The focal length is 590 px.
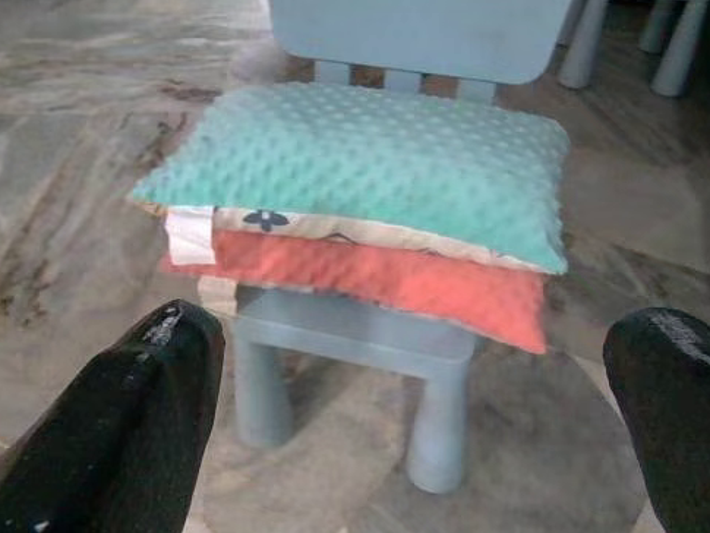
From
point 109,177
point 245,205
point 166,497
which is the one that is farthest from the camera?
point 109,177

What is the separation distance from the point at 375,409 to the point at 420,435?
159mm

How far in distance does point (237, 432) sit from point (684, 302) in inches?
31.95

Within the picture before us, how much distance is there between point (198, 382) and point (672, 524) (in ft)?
0.237

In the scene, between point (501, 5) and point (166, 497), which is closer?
point (166, 497)

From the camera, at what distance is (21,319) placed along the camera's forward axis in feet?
3.504

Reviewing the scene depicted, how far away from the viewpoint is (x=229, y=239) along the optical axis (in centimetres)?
63.8

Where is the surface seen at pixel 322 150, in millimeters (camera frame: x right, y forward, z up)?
(-32, 614, 117)

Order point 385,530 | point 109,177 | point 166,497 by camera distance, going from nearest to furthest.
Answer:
point 166,497, point 385,530, point 109,177

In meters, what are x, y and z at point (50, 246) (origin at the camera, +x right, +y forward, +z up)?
(-0.602, 1.200, 0.038)

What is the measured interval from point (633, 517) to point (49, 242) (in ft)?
3.742

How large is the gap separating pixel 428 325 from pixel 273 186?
22.4cm

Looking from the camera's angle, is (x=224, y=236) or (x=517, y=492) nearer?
(x=224, y=236)

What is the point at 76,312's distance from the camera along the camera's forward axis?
107.6 cm

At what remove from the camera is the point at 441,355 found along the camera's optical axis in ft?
2.124

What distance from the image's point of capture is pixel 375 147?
610 millimetres

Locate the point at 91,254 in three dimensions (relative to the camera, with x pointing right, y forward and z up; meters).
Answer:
(-0.513, 1.181, 0.023)

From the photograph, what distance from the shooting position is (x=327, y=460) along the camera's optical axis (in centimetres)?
86.9

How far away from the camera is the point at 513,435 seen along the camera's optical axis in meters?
0.889

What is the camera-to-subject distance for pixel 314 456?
2.864 ft

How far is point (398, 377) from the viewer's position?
965 millimetres

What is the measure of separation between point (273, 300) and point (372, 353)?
130 millimetres

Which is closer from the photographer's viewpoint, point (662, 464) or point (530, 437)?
point (662, 464)
